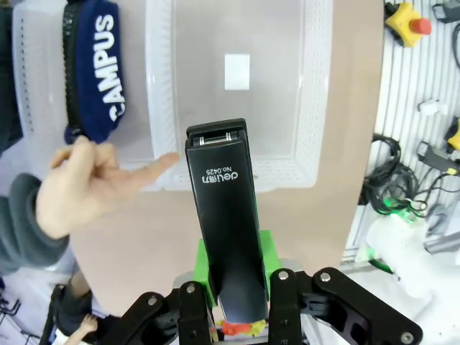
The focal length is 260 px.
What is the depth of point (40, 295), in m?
1.816
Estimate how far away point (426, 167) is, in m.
0.590
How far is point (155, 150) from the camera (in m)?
0.322
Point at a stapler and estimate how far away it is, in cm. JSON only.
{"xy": [224, 216], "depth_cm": 11.8}
